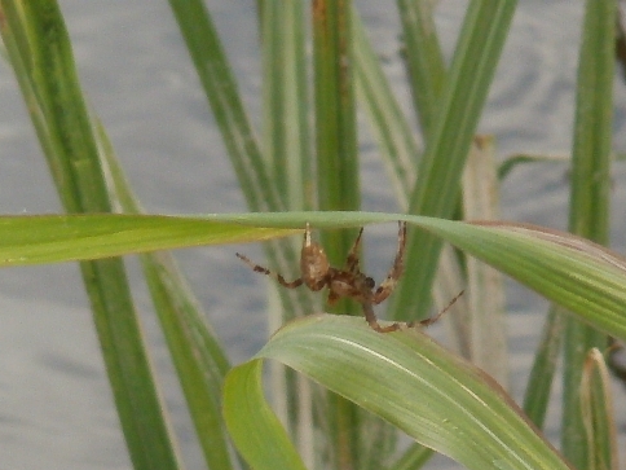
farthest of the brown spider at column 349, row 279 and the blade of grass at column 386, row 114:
blade of grass
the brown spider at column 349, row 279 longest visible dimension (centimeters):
3
